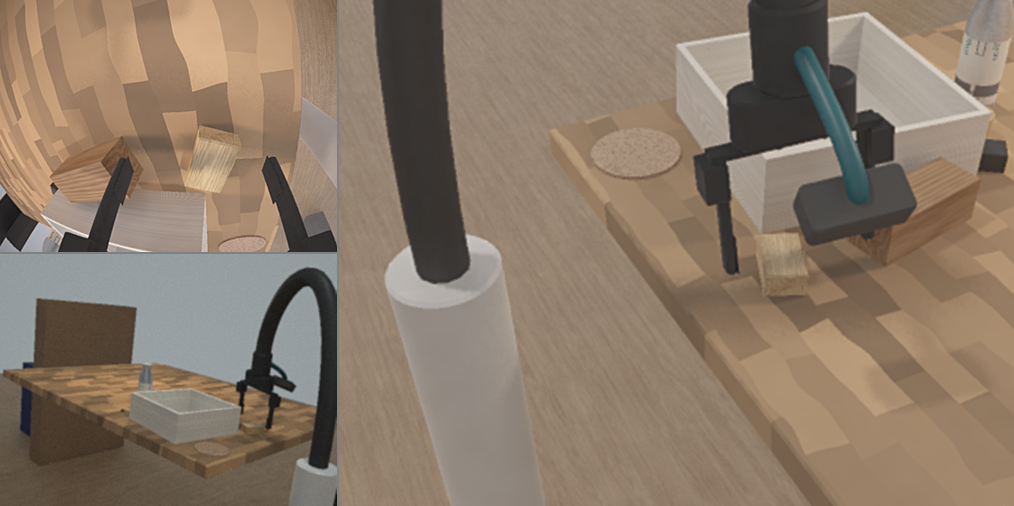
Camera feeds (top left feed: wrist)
the coaster located at column 242, row 244 distance from lens: 214 mm
the bin located at column 147, row 233 camera range: 136 mm
range to the bottle located at column 50, row 247: 202 mm
range to the block located at column 212, row 158: 123 mm
spatial distance the bin located at column 147, row 233 to the point at column 83, row 38: 186 mm
the point at column 182, row 110 camera range: 134 mm
distance camera to the point at column 156, row 42: 115 mm
